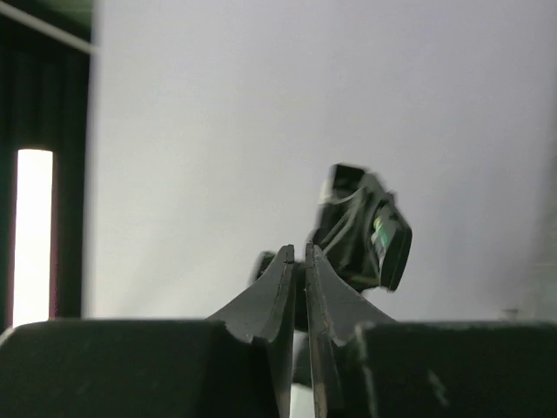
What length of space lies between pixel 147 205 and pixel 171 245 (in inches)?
3.98

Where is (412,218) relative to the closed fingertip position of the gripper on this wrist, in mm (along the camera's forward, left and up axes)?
(575, -254, 0)

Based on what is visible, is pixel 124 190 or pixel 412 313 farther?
pixel 124 190

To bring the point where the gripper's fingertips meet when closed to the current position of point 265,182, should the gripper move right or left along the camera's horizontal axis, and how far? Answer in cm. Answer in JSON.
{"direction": "left", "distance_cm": 3.4}

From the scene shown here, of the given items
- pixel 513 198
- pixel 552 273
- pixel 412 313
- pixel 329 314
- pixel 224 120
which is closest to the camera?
pixel 329 314

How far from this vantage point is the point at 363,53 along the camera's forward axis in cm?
72.2

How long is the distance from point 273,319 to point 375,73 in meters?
0.723

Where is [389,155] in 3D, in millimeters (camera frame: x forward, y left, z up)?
(724, -218, 105)

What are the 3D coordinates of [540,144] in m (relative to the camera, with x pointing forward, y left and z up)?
(0.582, -0.427, 0.106)

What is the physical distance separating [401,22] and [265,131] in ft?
1.099

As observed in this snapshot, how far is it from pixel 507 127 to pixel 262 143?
0.472m

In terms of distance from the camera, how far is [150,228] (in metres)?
0.850

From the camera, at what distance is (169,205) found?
83.6 centimetres

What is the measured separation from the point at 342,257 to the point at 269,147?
0.505 meters

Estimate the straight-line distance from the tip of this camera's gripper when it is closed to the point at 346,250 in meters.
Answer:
0.158

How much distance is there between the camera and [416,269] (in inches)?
28.72

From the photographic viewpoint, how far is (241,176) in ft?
2.609

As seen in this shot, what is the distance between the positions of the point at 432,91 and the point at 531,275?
37.1 centimetres

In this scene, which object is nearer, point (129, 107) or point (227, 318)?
point (227, 318)

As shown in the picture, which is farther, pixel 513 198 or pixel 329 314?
pixel 513 198

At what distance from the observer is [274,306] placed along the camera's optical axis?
8.9 cm

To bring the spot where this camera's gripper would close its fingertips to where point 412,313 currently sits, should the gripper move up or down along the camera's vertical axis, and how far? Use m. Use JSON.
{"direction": "down", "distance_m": 0.193}

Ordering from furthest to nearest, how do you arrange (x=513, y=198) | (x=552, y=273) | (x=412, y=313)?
(x=412, y=313) → (x=513, y=198) → (x=552, y=273)

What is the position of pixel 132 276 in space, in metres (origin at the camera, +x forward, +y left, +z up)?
(0.870, 0.328, -0.152)

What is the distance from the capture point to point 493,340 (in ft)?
0.104

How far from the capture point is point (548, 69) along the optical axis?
0.555 metres

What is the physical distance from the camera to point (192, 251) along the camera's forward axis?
832mm
